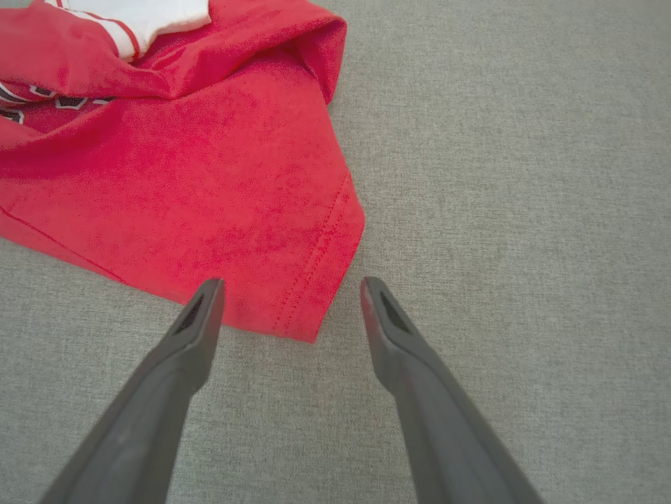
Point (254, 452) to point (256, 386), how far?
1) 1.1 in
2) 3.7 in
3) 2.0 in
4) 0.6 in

1)

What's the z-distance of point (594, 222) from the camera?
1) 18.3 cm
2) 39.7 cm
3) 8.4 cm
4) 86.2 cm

1)

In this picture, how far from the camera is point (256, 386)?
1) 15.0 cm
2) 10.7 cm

1)

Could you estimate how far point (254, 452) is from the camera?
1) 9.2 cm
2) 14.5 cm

2)

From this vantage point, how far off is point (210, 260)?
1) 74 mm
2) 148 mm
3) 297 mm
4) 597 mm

2)

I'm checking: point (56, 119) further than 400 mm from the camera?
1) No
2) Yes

1)

